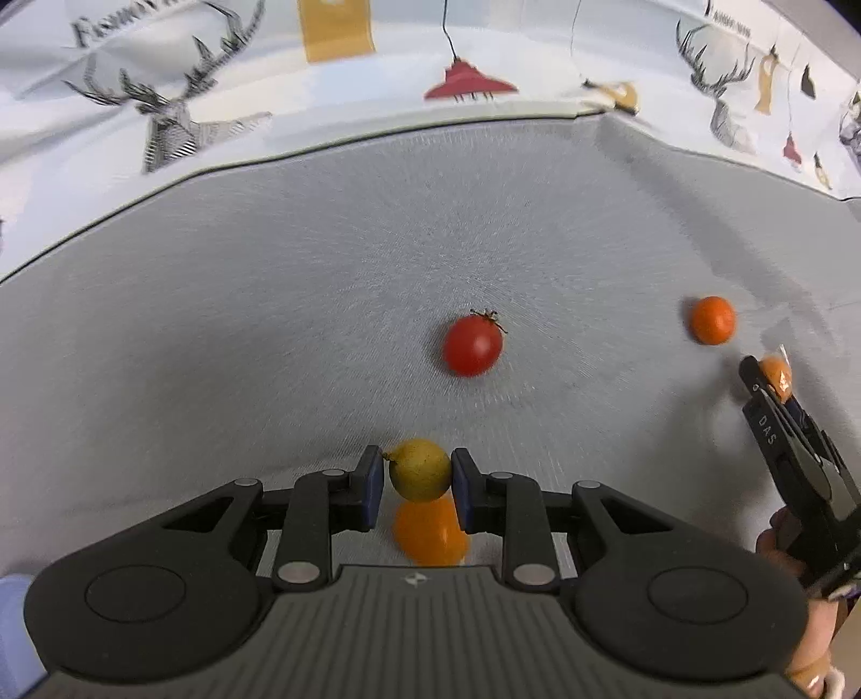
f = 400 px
**The red tomato at (x=472, y=344) stays put; to reach it, must the small yellow lemon move farther from the camera or closer to it?
[A] farther
[B] closer**
A

**Which direction, right or left, gets the orange fruit at (x=429, y=530) over to the bare orange at (x=712, y=320)?
[A] left
[B] right**
B

**In terms of the image's left and right, which way does the grey cloth at (x=269, y=300) go to reach the orange fruit at (x=429, y=530)?
[A] right
[B] left**
A

**Relative to the small yellow lemon at (x=420, y=469), how far left/right, up/down and forward/back is the orange fruit at (x=429, y=530), using the camera's directions?
[A] right 0 cm, then up 4 cm, then forward 4 cm
[B] right 0 cm, then down 4 cm, then forward 4 cm**
B

